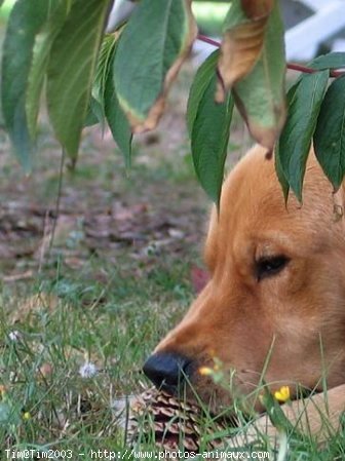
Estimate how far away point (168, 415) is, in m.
4.629
